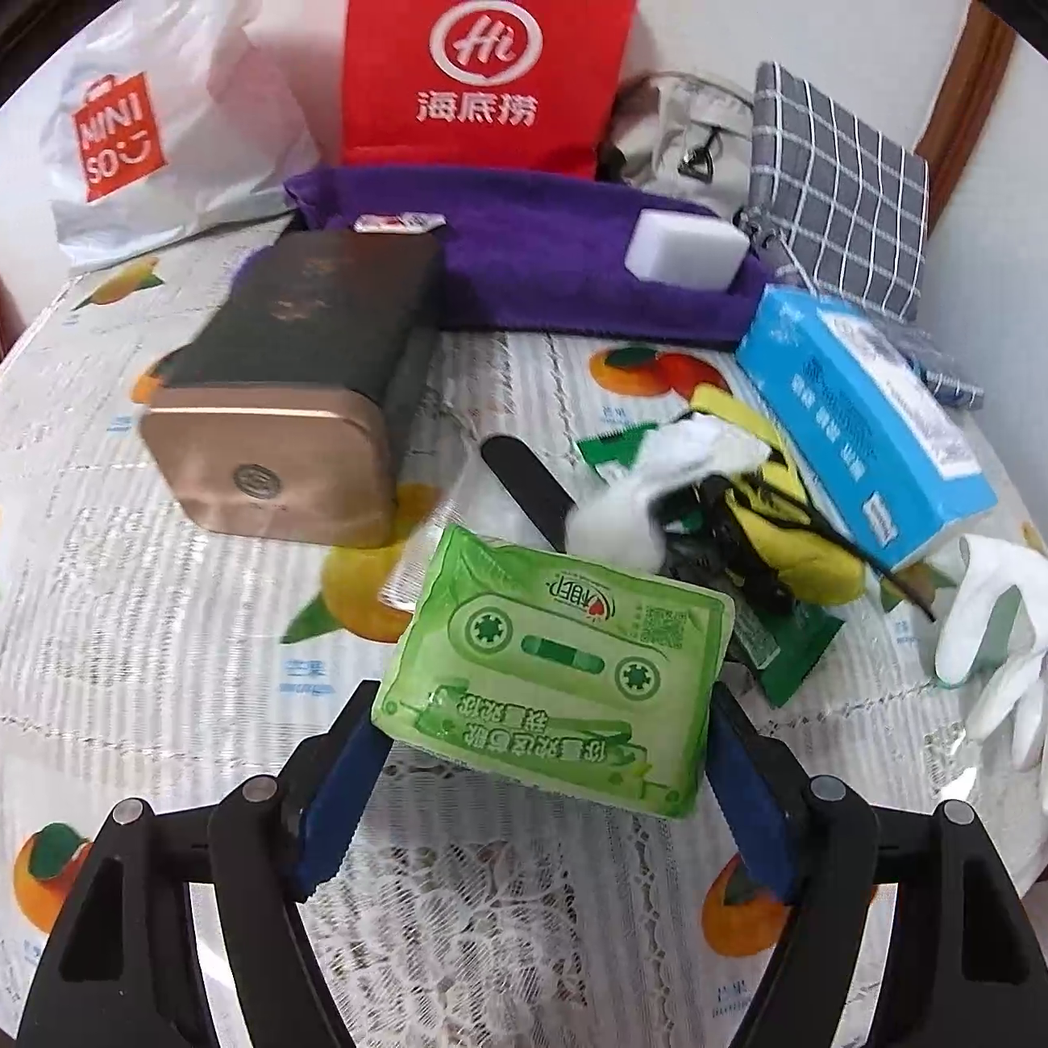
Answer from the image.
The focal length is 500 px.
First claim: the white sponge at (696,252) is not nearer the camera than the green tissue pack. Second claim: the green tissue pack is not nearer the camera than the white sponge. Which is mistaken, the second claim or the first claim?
the second claim
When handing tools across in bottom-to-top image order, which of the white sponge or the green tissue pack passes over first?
the green tissue pack
